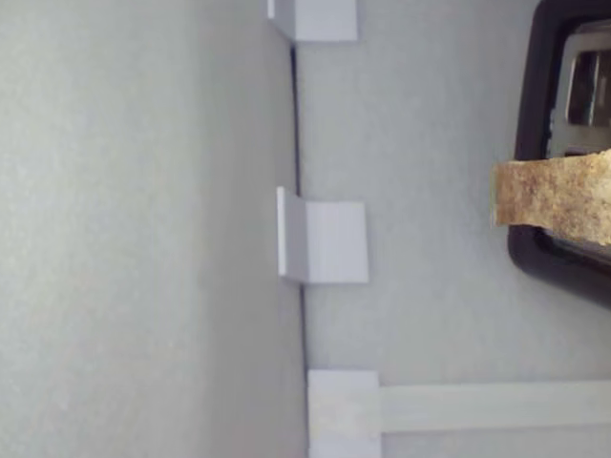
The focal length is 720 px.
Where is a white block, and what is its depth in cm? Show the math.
Location: (343, 389)
Edges: (309, 418), (379, 417)
Apparent span = sqrt((379 - 309)^2 + (418 - 417)^2) = 70 px
True span: about 5.8 cm
Depth = focal length * true span / apparent span = 720 * 5.8 / 70 = 59.7 cm
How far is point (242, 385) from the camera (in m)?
0.48
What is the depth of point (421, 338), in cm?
60.4
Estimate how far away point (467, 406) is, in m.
0.60
